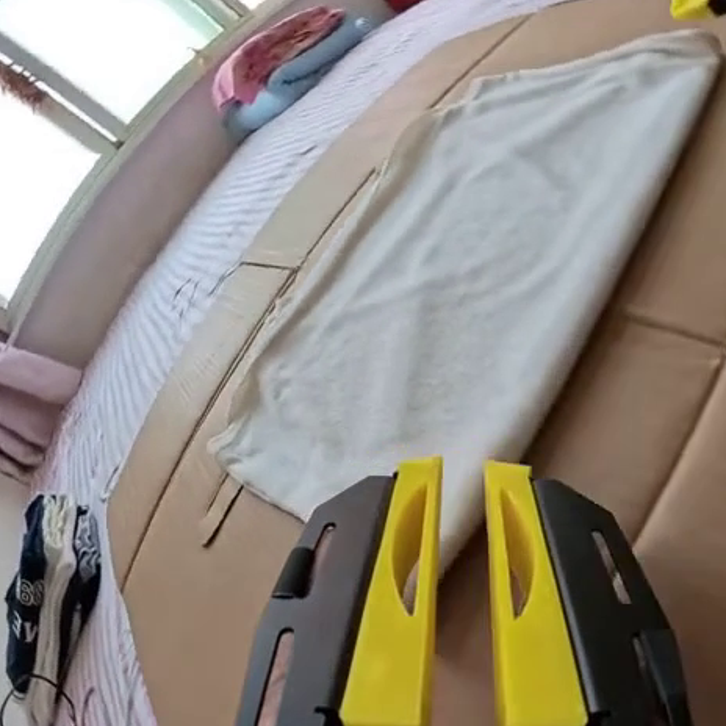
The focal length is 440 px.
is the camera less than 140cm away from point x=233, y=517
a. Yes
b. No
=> a
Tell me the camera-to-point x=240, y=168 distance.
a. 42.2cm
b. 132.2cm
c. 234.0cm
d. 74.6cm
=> c
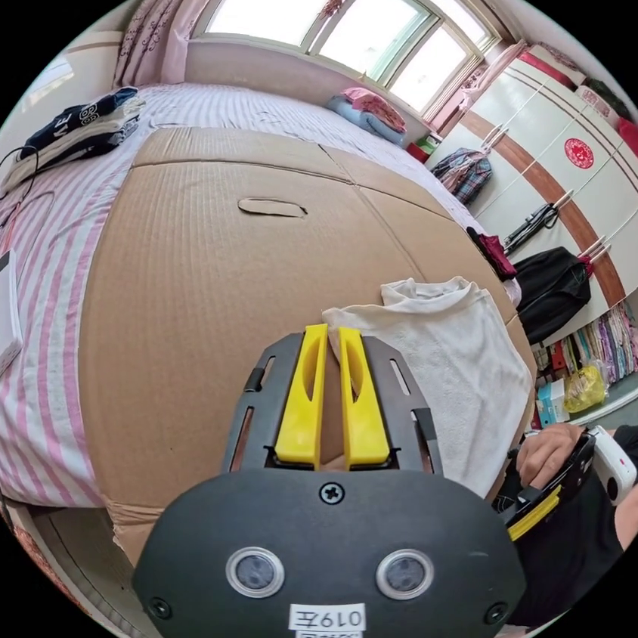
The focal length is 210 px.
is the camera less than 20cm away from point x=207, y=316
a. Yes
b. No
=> b
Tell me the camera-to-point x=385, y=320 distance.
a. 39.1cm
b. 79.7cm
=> a
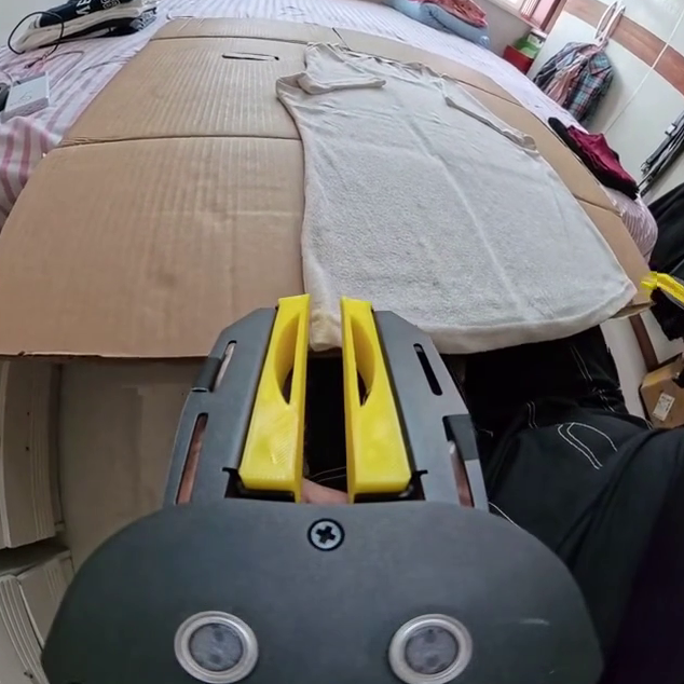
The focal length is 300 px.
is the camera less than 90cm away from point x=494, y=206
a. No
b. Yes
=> b
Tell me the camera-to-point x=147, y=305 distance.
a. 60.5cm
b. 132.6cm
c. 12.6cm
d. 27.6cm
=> d
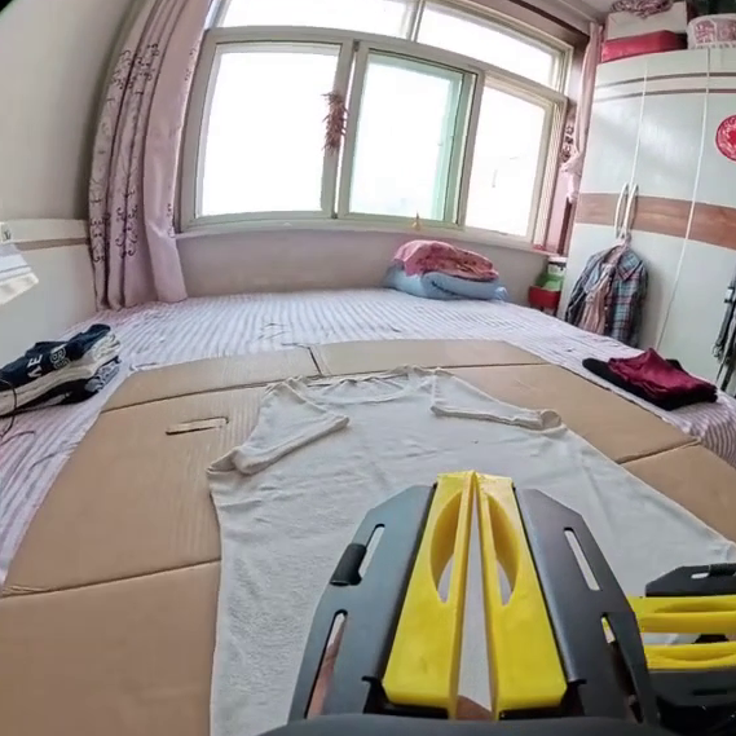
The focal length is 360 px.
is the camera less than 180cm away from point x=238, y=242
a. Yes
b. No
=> b
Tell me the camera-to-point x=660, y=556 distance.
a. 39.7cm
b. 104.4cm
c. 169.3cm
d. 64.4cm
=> a
